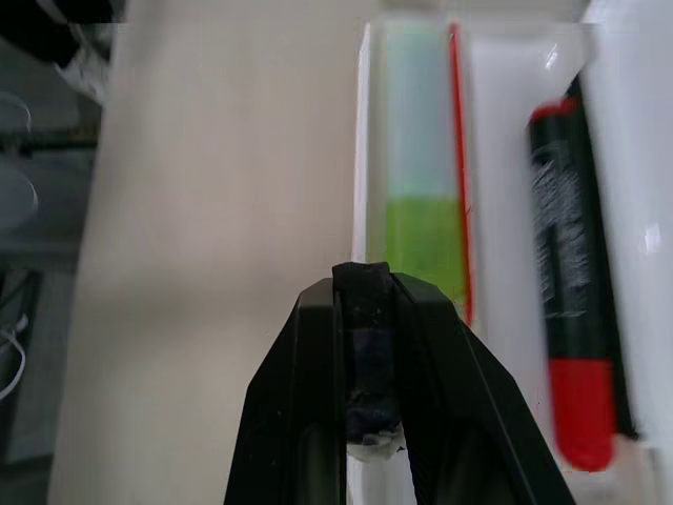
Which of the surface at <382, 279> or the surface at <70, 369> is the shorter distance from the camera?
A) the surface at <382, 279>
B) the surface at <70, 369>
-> A
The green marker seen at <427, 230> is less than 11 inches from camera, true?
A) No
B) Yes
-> B
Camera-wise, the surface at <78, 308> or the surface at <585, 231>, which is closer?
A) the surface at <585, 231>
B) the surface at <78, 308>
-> A
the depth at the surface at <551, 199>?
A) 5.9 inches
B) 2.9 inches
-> A
